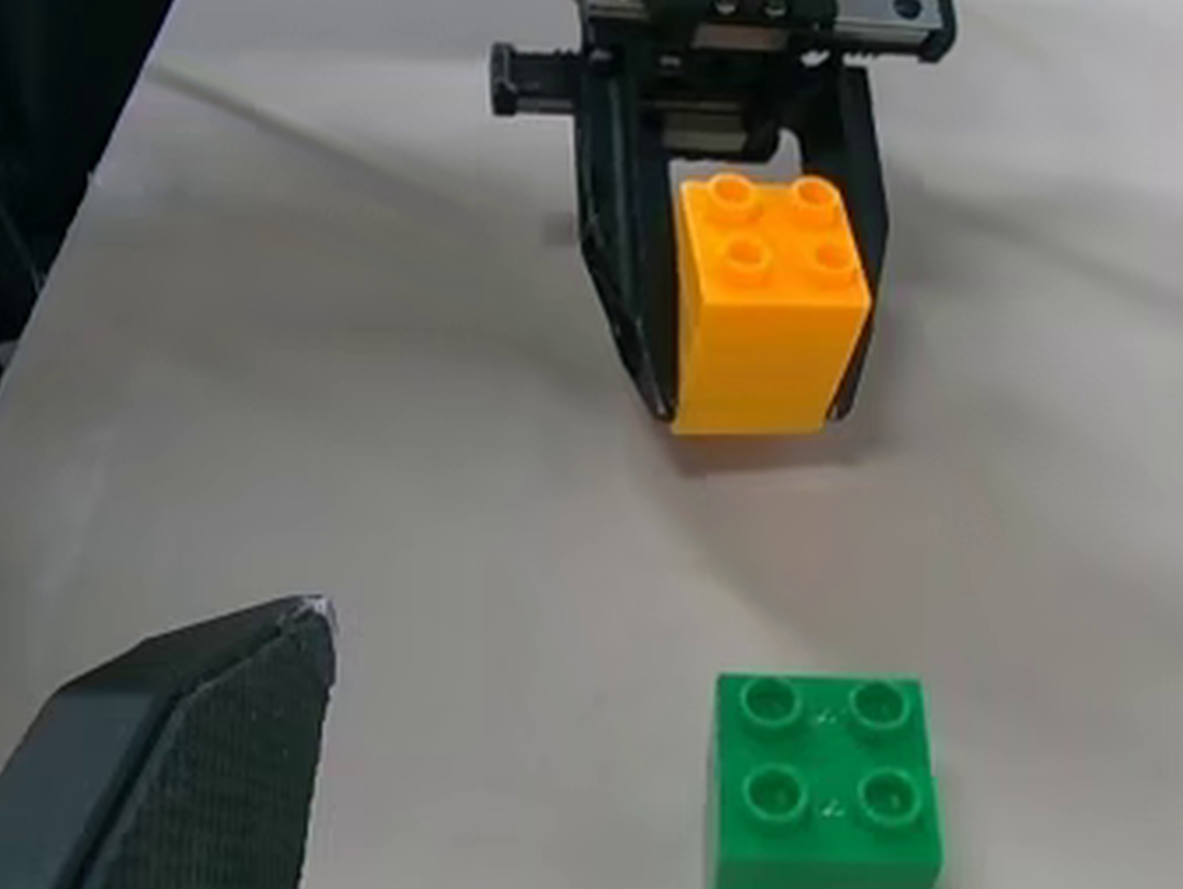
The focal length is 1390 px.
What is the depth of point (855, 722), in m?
0.188
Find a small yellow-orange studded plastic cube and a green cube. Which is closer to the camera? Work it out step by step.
Small yellow-orange studded plastic cube: pixel (775, 295), depth ≈ 24.0 cm
Green cube: pixel (820, 768), depth ≈ 18.7 cm
Depths: 18.7 < 24.0
Answer: green cube
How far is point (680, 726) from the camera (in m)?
0.237
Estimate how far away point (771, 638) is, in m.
0.251
